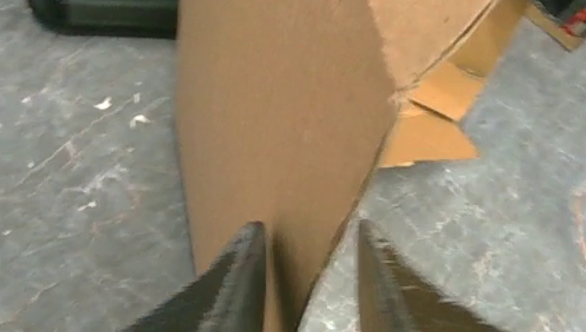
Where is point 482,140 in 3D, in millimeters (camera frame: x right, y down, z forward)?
(162, -22, 503)

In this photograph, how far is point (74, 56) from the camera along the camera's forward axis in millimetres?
409

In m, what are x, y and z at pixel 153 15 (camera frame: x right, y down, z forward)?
(-0.099, -0.107, 0.429)

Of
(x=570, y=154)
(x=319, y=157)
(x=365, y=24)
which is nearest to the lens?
(x=365, y=24)

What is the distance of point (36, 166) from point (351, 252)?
20.1cm

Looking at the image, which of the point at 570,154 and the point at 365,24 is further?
the point at 570,154

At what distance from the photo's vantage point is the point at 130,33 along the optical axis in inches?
17.04

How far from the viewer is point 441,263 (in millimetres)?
415

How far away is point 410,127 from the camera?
44.7 centimetres

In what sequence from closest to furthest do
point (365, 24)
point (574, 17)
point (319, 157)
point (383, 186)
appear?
1. point (365, 24)
2. point (319, 157)
3. point (574, 17)
4. point (383, 186)

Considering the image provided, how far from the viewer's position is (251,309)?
0.105 metres

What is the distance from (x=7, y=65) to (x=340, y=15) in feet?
1.100

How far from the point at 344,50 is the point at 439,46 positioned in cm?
2.1

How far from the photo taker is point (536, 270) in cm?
44.1

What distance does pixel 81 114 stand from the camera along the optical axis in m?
0.386

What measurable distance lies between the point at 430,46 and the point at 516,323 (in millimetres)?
361

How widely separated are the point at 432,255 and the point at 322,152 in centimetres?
31.3

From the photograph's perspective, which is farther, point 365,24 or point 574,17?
point 574,17

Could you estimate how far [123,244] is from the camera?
0.347 m

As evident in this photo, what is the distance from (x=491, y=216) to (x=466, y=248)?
44mm

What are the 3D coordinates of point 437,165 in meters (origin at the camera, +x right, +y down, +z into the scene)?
(0.114, -0.001, 0.468)

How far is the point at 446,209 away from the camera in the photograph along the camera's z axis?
1.459 feet

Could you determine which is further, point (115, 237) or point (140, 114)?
point (140, 114)
